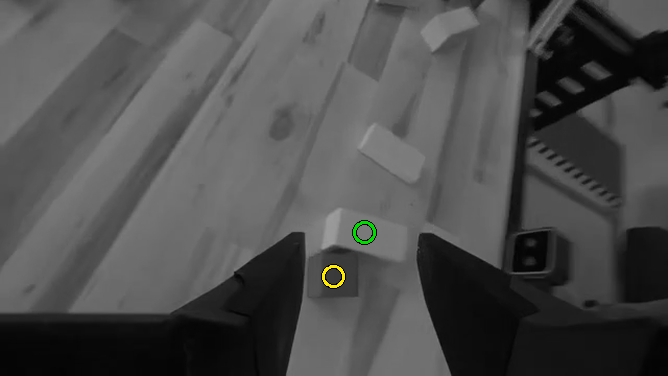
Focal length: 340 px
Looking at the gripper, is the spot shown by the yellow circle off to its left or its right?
Left

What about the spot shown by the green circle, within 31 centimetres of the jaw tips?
Yes

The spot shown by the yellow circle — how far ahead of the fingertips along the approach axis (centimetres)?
Roughly 10.7 centimetres

